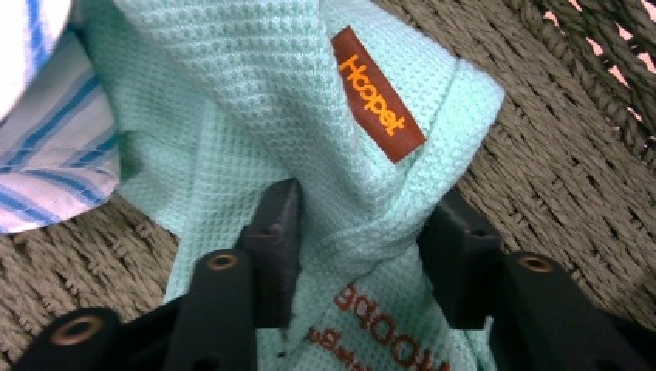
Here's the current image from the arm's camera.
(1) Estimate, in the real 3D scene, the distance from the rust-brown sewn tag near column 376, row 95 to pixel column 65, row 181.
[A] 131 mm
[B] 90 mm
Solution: B
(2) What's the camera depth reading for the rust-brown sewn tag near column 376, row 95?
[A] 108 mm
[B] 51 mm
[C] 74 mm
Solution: C
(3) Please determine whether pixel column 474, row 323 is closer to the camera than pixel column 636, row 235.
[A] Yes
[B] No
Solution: A
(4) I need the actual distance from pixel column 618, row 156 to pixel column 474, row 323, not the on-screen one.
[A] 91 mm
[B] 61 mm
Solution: A
